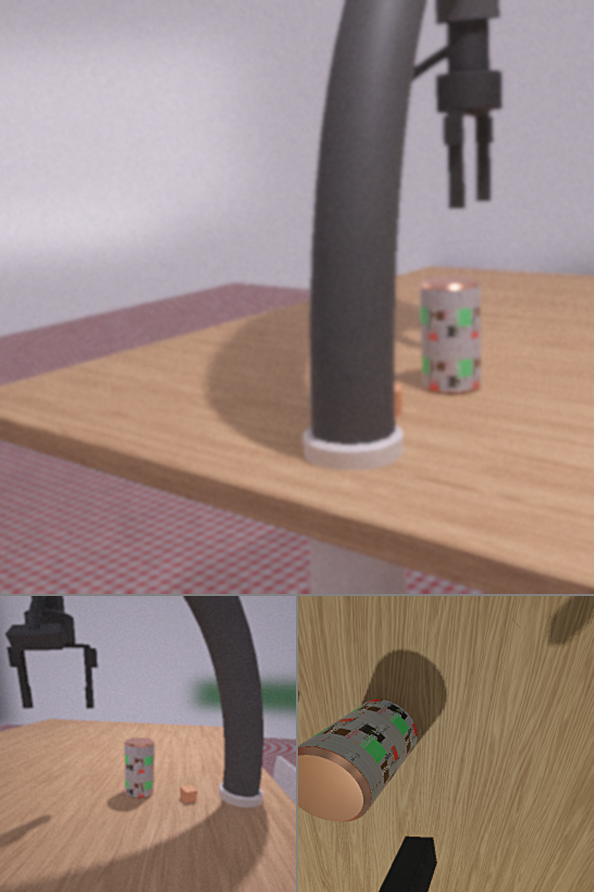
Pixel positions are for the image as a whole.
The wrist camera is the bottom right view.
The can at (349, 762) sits 21.6 cm from the camera.
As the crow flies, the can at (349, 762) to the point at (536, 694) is 17.9 cm.
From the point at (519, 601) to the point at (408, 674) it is 12.2 cm.
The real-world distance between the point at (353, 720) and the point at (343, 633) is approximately 9.1 cm.
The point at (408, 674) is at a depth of 30.4 cm.
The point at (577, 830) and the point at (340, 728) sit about 29.0 cm from each other.
